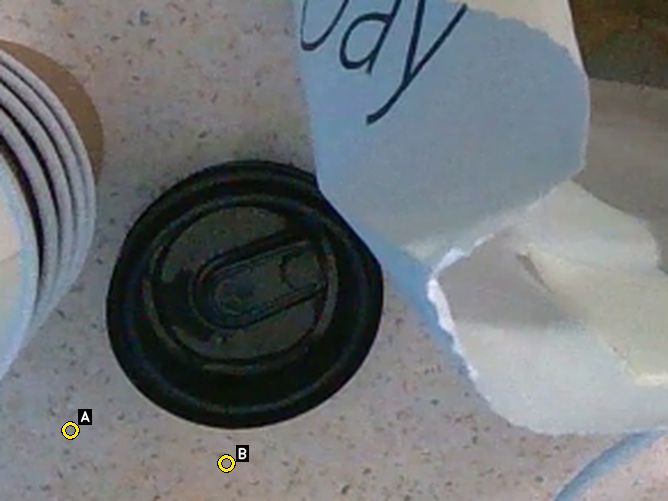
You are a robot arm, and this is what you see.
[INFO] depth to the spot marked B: 37.5 centimetres
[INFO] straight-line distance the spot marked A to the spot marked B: 6.0 centimetres
